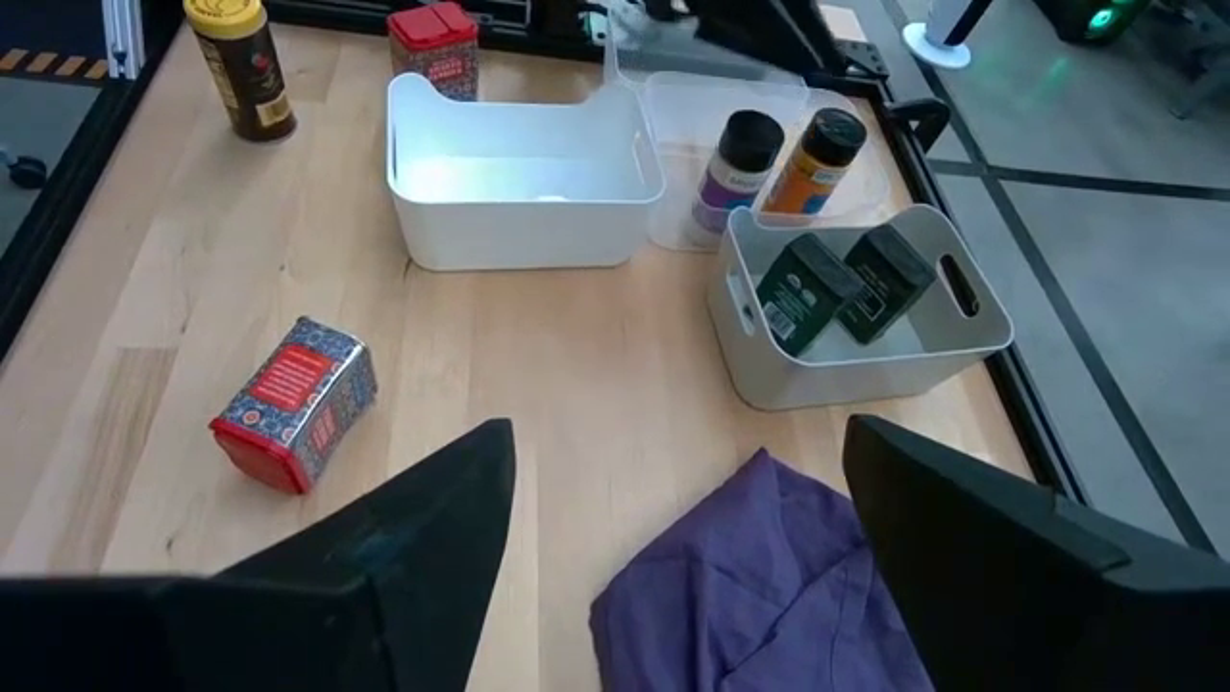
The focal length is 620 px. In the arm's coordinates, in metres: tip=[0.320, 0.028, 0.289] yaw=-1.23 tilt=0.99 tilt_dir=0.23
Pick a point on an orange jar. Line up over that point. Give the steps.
Orange jar: at (825, 158)
Where the gripper would land: (545, 678)
Offset right in the picture ≈ 0.189 m
Offset up in the picture ≈ 0.354 m
Picture right, in the arm's axes = (cos(yaw), sin(yaw)) = (cos(-1.23), sin(-1.23)) = (0.334, -0.942)
Picture up, in the arm's axes = (-sin(yaw), cos(yaw)) = (0.942, 0.334)
Move = offset right * picture right + offset up * picture up = 0.189 * (0.334, -0.942) + 0.354 * (0.942, 0.334) = (0.397, -0.060) m
Target = tip + move = (0.320, 0.028) + (0.397, -0.060) = (0.717, -0.032) m
Length of the move = sqrt(0.397^2 + (-0.060)^2) = 0.402 m
Already lined up (within 0.02 m)? 0.402 >= 0.02, so no
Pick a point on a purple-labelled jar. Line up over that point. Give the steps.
Purple-labelled jar: at (738, 162)
Where the gripper would land: (545, 678)
Offset right in the picture ≈ 0.115 m
Offset up in the picture ≈ 0.334 m
Picture right, in the arm's axes = (cos(yaw), sin(yaw)) = (cos(-1.23), sin(-1.23)) = (0.334, -0.942)
Picture up, in the arm's axes = (-sin(yaw), cos(yaw)) = (0.942, 0.334)
Move = offset right * picture right + offset up * picture up = 0.115 * (0.334, -0.942) + 0.334 * (0.942, 0.334) = (0.353, 0.003) m
Target = tip + move = (0.320, 0.028) + (0.353, 0.003) = (0.673, 0.031) m
Length of the move = sqrt(0.353^2 + 0.003^2) = 0.353 m
Already lined up (within 0.02 m)? 0.353 >= 0.02, so no
